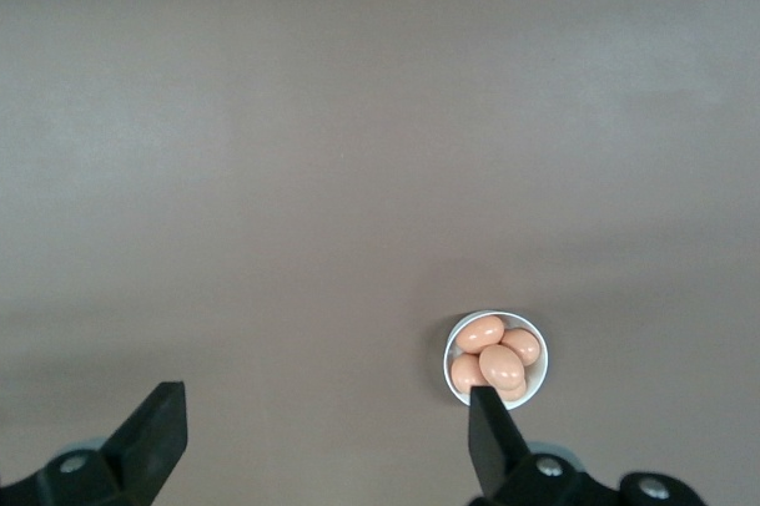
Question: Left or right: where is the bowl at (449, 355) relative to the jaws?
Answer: right

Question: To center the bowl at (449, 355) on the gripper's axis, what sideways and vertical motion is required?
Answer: right by 4.6 inches, down by 5.8 inches

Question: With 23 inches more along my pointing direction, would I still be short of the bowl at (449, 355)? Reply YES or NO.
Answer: NO

